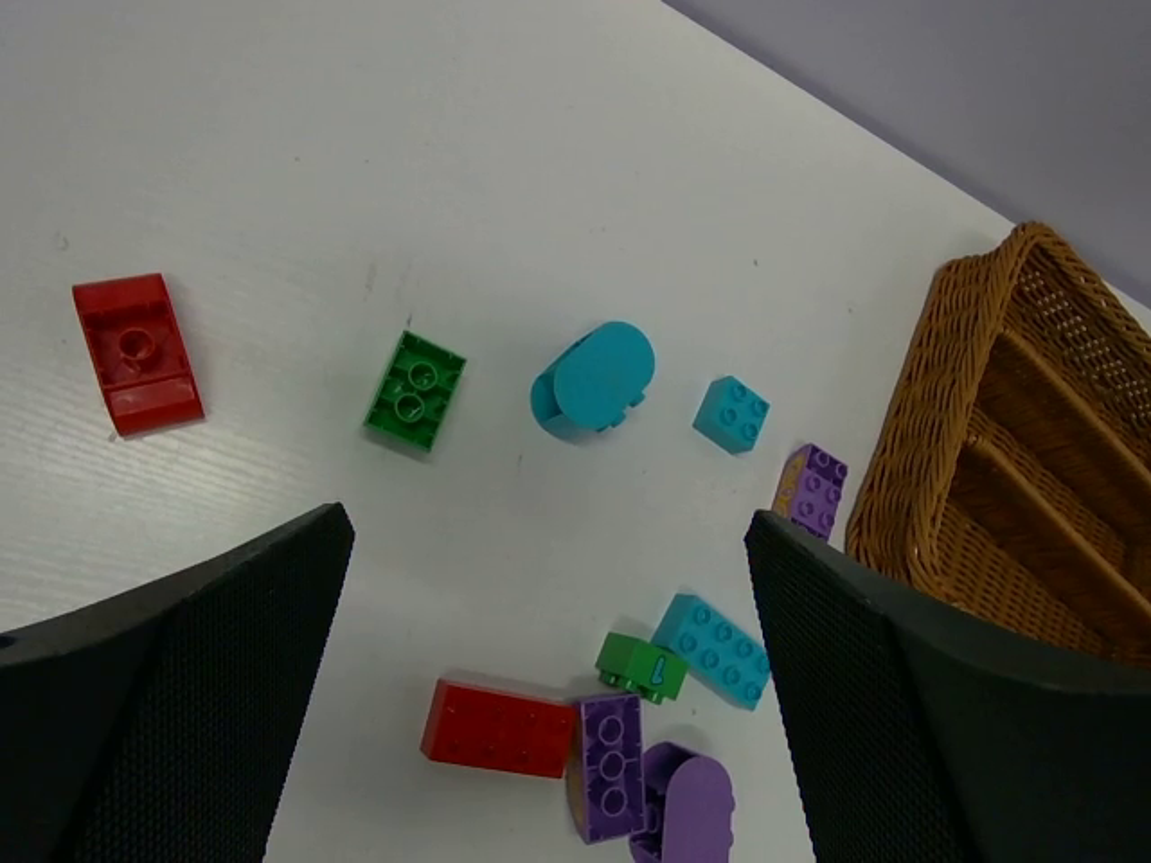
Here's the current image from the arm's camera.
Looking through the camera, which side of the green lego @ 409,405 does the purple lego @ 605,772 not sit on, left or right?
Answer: left
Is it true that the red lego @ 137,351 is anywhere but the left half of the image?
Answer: no
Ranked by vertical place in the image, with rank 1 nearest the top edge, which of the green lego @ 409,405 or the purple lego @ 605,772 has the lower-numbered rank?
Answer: the green lego
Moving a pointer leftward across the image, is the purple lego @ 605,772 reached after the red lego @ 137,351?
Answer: no
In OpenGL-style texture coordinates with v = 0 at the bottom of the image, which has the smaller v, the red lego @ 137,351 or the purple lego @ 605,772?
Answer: the purple lego
